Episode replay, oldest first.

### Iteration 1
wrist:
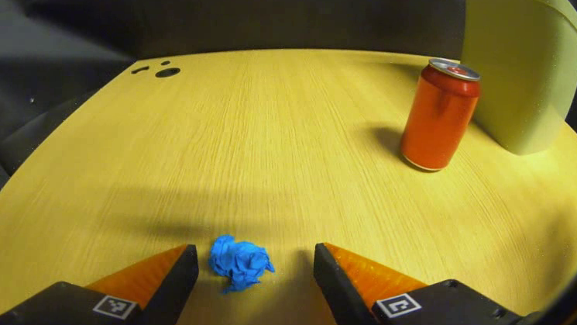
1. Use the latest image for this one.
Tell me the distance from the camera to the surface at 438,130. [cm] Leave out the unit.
20.1

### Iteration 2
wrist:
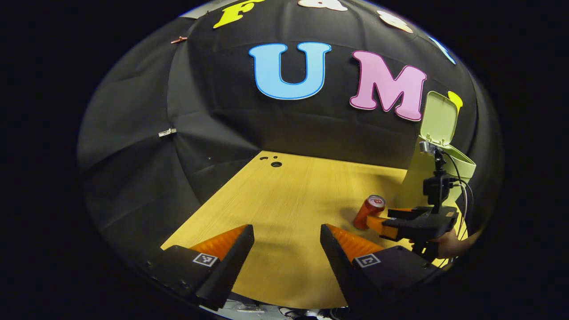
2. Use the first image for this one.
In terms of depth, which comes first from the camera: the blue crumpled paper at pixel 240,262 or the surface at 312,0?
blue crumpled paper at pixel 240,262
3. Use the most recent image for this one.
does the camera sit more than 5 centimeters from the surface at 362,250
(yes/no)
yes
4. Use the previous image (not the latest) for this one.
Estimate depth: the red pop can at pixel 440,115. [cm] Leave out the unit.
19.1
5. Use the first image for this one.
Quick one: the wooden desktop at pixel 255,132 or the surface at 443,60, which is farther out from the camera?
wooden desktop at pixel 255,132
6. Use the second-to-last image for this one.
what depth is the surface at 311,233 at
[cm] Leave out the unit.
18.2
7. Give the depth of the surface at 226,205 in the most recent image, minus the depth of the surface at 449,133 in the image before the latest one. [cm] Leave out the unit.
22.8
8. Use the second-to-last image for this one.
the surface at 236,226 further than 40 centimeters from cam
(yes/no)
no
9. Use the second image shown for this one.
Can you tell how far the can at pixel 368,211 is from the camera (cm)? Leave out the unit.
30.0
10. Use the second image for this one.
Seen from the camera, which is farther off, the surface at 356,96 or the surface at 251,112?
surface at 251,112
